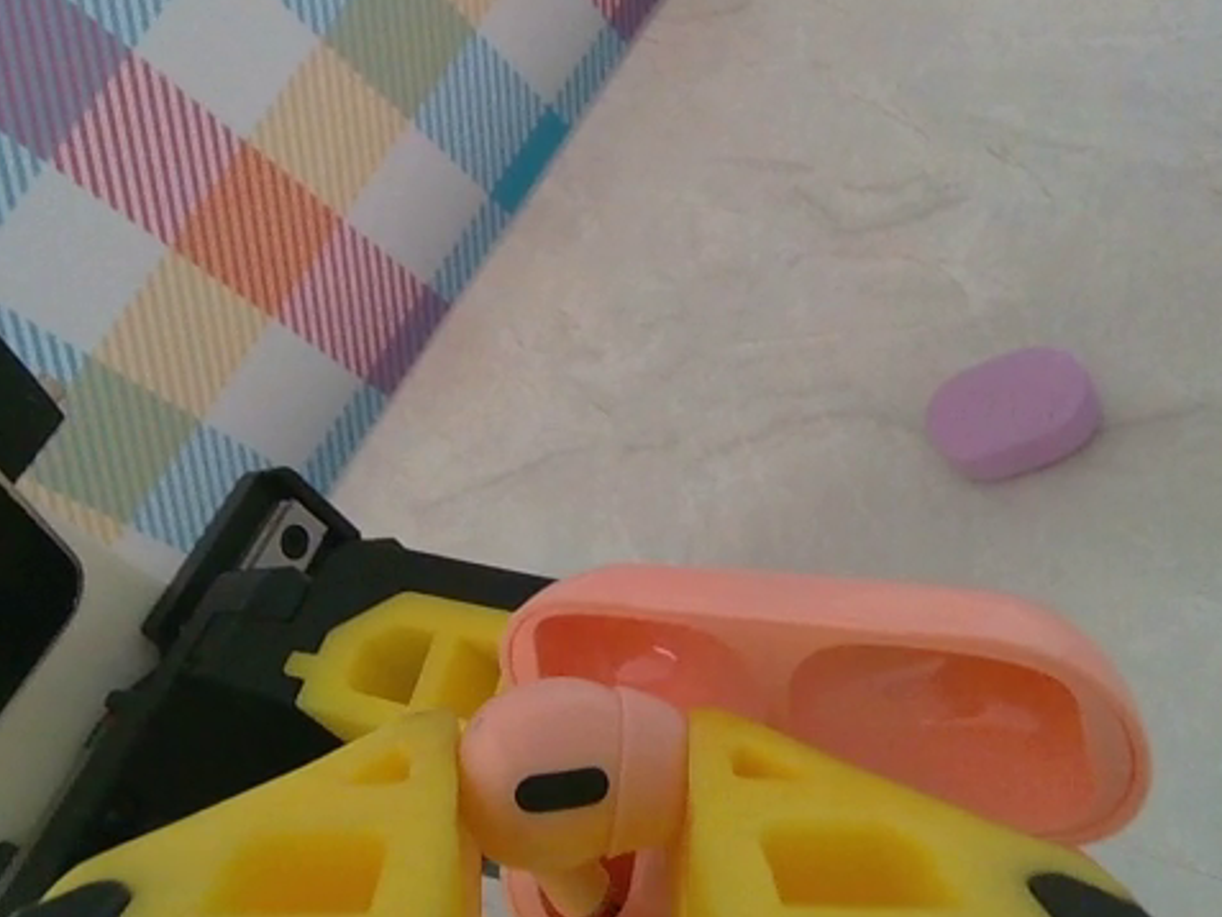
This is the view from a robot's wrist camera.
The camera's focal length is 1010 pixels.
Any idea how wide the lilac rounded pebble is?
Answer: about 5.8 cm
